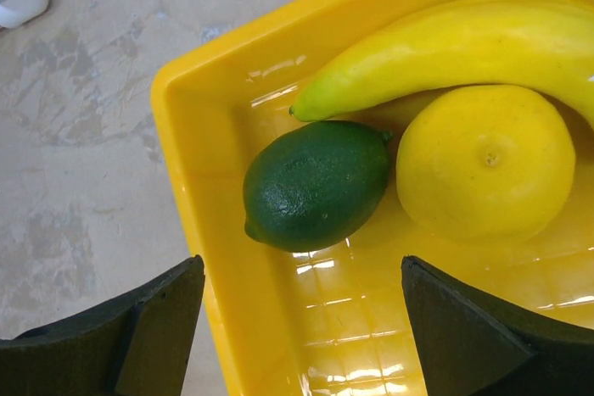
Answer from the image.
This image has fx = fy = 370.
fingers to the banana how far
[centimeters] Roughly is fine.
13
How much do the fingers need to go left or right to get in line with the lemon near <486, 152> in centimeters? Roughly is fine. Positive means right.
7
Is the gripper going to be short of the lemon near <486, 152> even after moving 1cm in the direction it points? (yes/no)
Yes.
